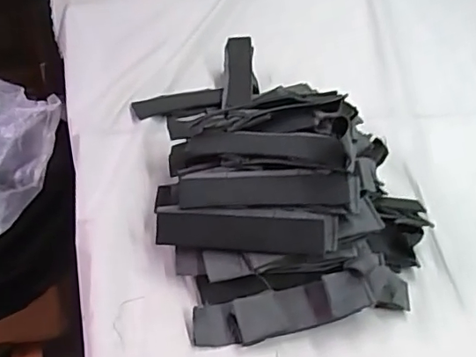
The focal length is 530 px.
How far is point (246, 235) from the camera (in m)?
0.572
